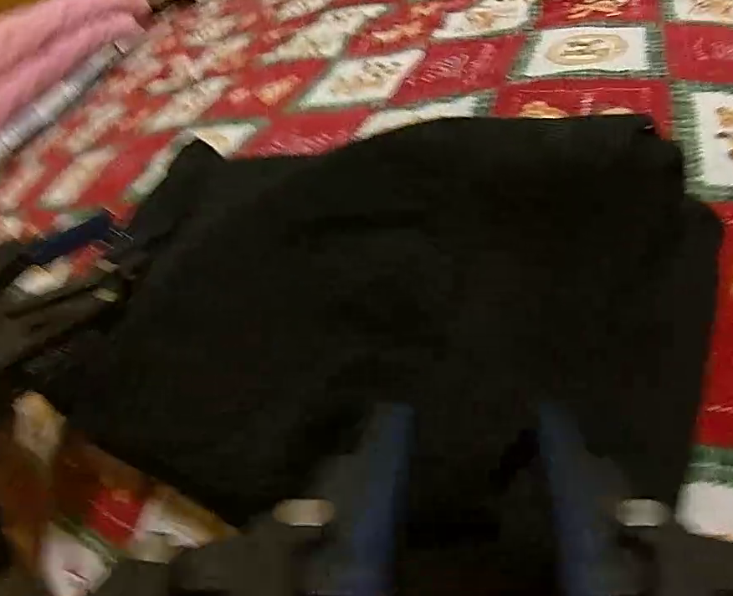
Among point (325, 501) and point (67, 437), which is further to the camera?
point (67, 437)

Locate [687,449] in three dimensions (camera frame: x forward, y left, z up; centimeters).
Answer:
(11.8, -8.7, -4.4)

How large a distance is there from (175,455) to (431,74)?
288mm

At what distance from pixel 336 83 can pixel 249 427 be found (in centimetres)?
29.3

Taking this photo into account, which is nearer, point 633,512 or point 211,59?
point 633,512

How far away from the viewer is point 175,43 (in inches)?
28.75

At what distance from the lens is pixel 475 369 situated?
0.490ft

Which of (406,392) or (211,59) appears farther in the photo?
(211,59)

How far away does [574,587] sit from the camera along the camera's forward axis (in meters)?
0.061

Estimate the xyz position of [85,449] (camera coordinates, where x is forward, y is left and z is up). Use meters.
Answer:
(0.224, 0.145, -0.075)

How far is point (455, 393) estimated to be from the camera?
0.481ft

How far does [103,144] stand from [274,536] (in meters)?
0.542

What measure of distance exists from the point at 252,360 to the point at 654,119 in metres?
0.205

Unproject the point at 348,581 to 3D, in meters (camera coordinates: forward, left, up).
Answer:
(0.069, 0.004, -0.042)

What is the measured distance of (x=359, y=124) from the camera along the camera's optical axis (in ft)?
1.029

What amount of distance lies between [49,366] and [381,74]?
0.300 meters

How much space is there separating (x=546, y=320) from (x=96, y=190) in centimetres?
40.5

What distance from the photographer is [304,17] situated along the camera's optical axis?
1.779 ft

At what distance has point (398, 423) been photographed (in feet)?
0.357

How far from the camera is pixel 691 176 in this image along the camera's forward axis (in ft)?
0.572

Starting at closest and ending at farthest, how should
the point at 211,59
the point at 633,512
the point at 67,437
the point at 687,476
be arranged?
the point at 633,512 < the point at 687,476 < the point at 67,437 < the point at 211,59

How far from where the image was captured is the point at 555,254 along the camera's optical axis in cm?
16.0

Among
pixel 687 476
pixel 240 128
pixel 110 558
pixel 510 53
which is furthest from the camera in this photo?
pixel 240 128
